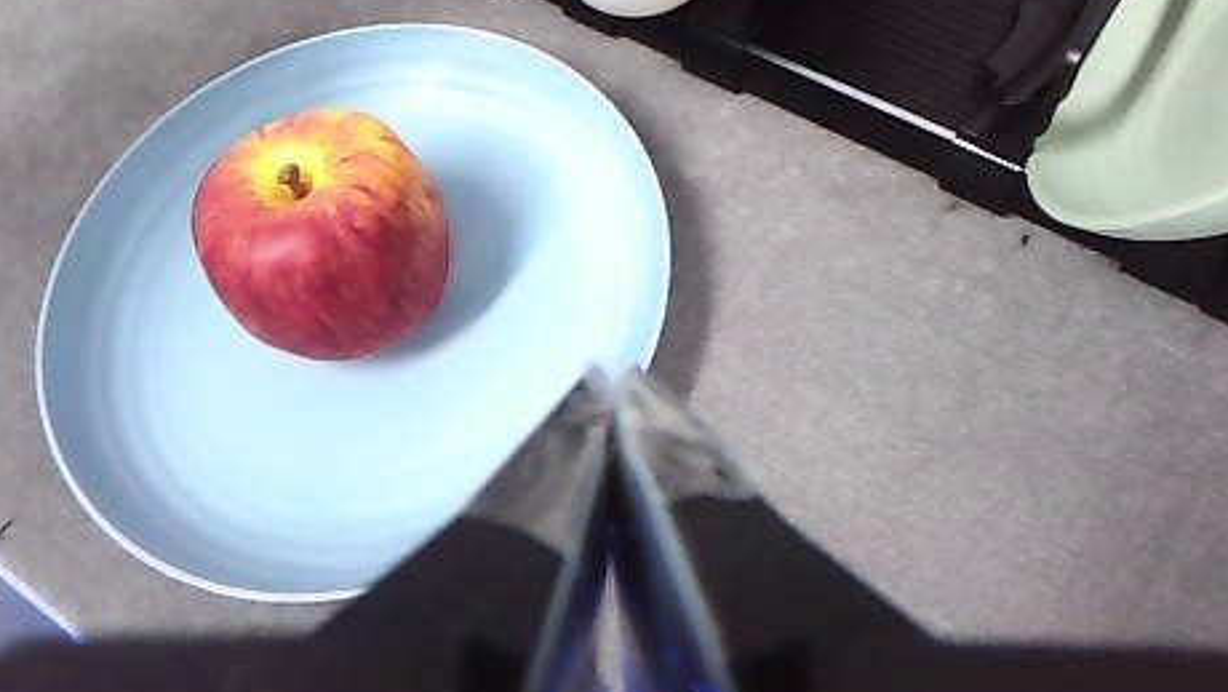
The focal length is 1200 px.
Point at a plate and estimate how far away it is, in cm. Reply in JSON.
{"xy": [516, 231], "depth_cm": 40.0}
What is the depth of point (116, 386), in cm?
37.3
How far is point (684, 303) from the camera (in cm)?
38.6
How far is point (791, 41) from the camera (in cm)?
43.0
